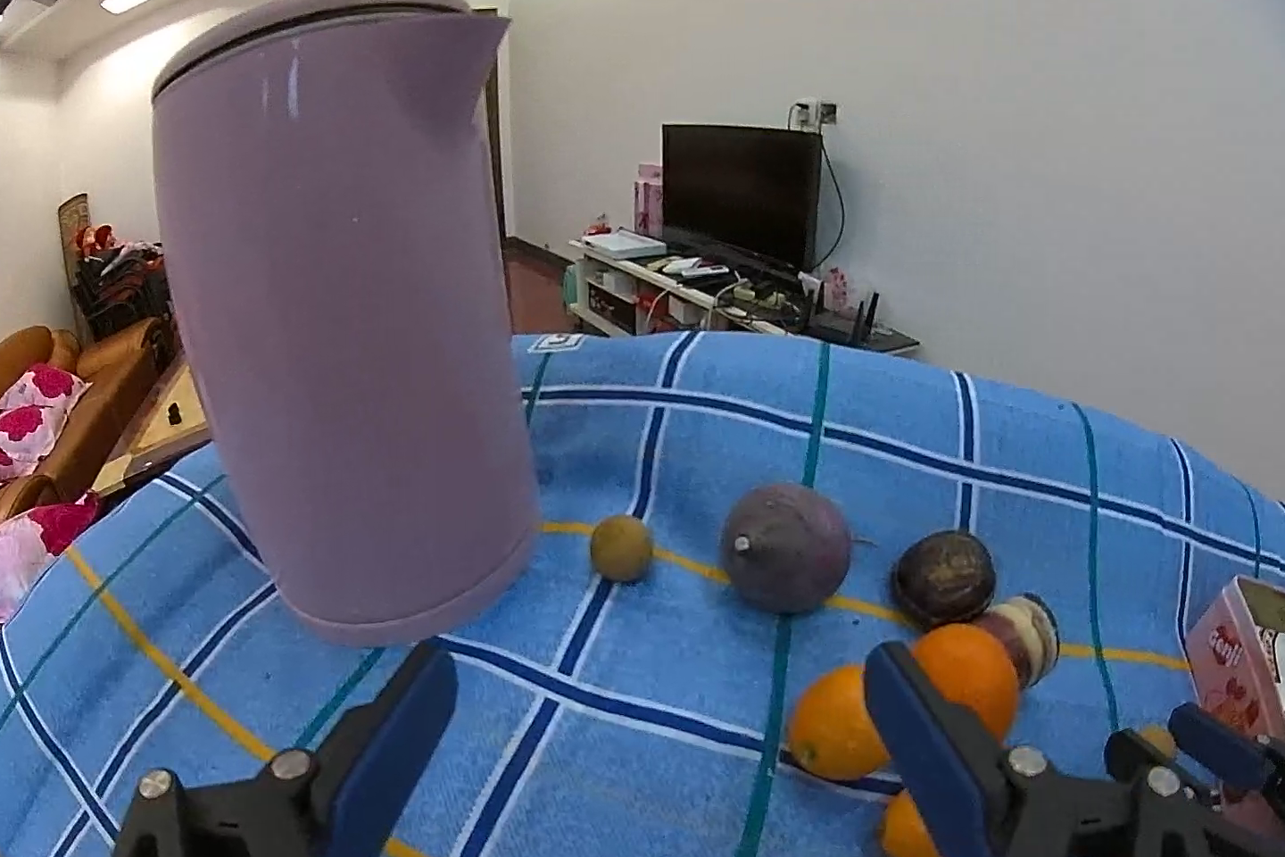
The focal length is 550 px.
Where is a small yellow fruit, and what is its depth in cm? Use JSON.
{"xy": [620, 549], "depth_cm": 22.0}
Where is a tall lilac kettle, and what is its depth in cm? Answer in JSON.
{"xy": [344, 315], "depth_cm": 13.2}
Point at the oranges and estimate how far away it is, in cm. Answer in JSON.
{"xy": [837, 732], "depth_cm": 14.5}
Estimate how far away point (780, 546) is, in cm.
19.3
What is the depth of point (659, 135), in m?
2.045
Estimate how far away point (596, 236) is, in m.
2.162
